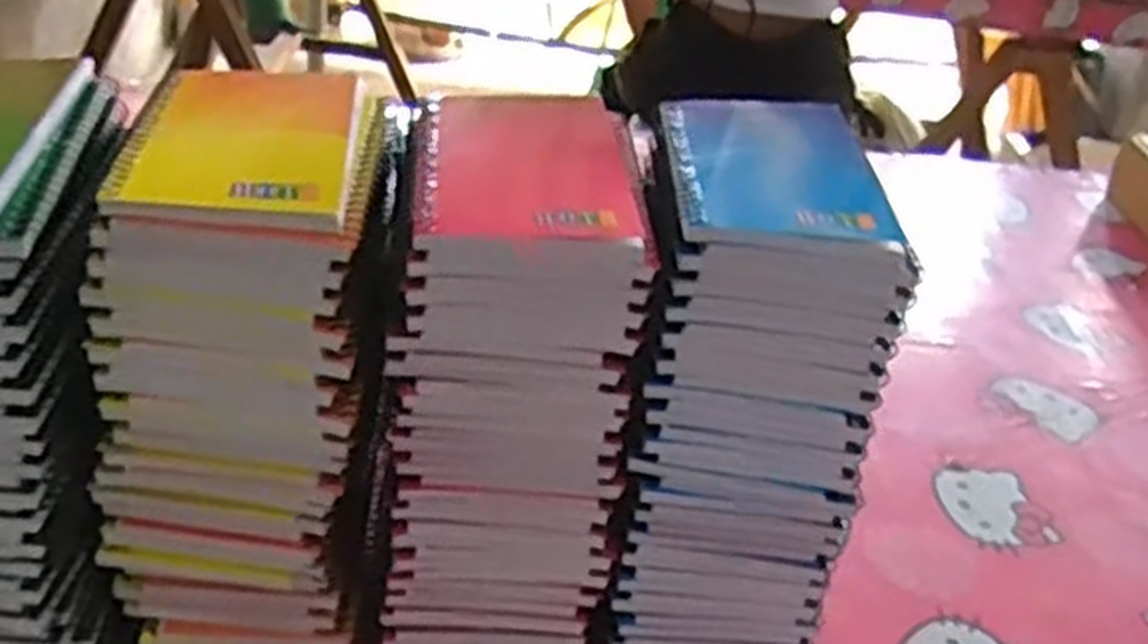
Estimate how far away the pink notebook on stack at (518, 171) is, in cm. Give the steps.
Edges: (414, 183), (635, 183)
Real size: about 8.6 cm
Apparent size = 635 - 414 = 221 px
Focal length: about 1140 px
Distance from the camera = focal length * real size / apparent size = 1140 * 8.6 / 221 = 44.4 cm
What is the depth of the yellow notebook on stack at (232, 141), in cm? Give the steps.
Edges: (127, 139), (355, 157)
Real size: about 8.9 cm
Apparent size = sqrt((355 - 127)^2 + (157 - 139)^2) = 229 px
Distance from the camera = focal length * real size / apparent size = 1140 * 8.9 / 229 = 44.3 cm
